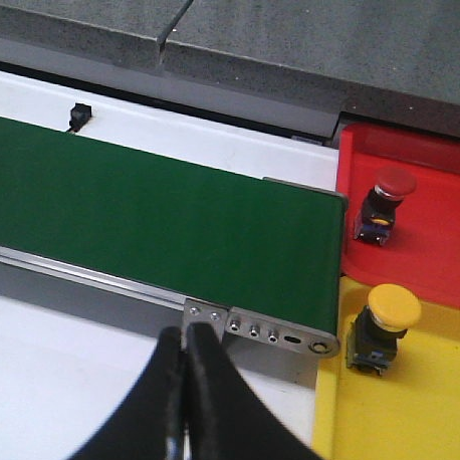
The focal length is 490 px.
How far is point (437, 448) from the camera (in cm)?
36.6
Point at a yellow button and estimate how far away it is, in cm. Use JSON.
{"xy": [395, 306], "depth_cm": 35.7}
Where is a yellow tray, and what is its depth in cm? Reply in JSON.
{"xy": [429, 421], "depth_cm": 38.0}
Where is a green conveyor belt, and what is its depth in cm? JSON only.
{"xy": [205, 233], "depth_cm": 40.6}
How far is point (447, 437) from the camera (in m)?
0.372
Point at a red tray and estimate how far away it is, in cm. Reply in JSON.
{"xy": [444, 251], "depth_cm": 50.5}
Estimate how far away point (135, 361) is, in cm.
40.0
